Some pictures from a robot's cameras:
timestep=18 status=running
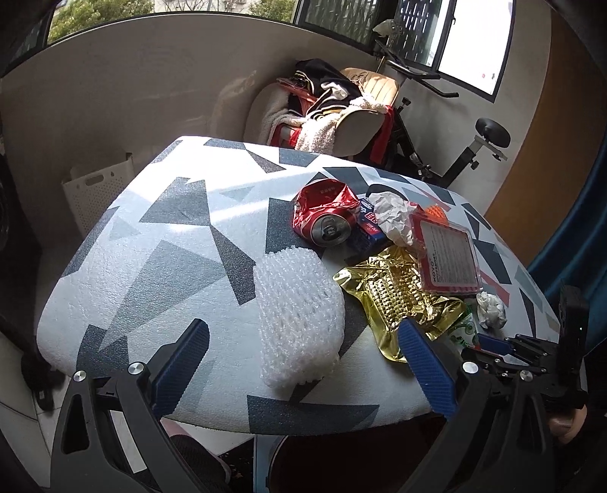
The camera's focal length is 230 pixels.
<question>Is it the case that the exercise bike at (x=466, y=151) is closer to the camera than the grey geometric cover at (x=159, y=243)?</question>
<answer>Nope</answer>
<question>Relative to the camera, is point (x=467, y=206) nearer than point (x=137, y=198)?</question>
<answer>Nope</answer>
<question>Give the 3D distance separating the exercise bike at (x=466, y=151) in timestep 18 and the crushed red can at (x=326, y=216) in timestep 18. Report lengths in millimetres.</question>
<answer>1094 millimetres</answer>
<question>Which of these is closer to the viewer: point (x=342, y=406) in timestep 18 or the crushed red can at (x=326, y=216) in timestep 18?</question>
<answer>Point (x=342, y=406) in timestep 18</answer>
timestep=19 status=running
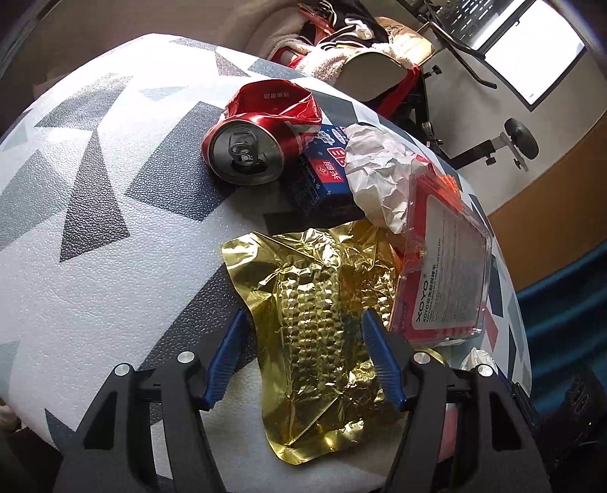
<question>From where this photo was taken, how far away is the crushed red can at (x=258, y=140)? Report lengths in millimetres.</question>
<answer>128 millimetres</answer>
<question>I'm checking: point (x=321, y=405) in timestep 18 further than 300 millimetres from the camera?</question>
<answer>Nope</answer>
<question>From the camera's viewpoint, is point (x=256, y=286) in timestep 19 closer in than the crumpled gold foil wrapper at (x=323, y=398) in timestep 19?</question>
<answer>Nope</answer>
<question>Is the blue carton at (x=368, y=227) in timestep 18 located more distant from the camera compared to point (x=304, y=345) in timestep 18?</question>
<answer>Yep</answer>
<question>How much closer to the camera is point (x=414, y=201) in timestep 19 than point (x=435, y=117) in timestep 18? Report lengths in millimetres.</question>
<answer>1006 millimetres</answer>
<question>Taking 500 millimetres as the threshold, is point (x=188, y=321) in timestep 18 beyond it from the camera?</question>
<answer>Nope</answer>
